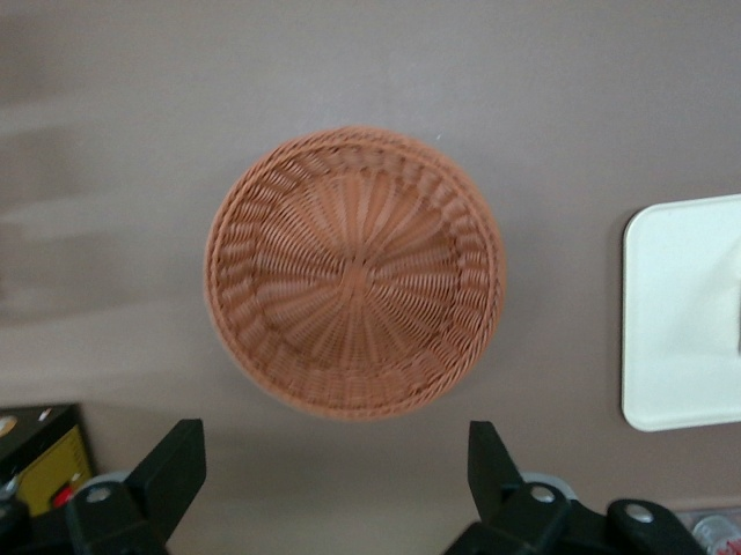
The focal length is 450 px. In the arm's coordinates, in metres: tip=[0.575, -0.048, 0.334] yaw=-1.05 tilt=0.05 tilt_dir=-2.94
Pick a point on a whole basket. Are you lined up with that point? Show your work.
Whole basket: at (353, 273)
Where the gripper would land: (365, 268)
Error right in the picture ≈ -0.012 m
Error up in the picture ≈ -0.006 m
Picture right, in the arm's axes = (cos(yaw), sin(yaw)) = (cos(-1.05), sin(-1.05)) = (0.498, -0.867)
Picture up, in the arm's axes = (-sin(yaw), cos(yaw)) = (0.867, 0.498)
Move = error right × picture right + error up × picture up = -0.012 × (0.498, -0.867) + (-0.006) × (0.867, 0.498) = (-0.011, 0.007) m
Target = tip + move = (0.575, -0.048) + (-0.011, 0.007) = (0.564, -0.041) m
Distance to move = √((-0.011)² + 0.007²) = 0.013 m
Lined up (within 0.02 m)? 0.013 < 0.02, so yes
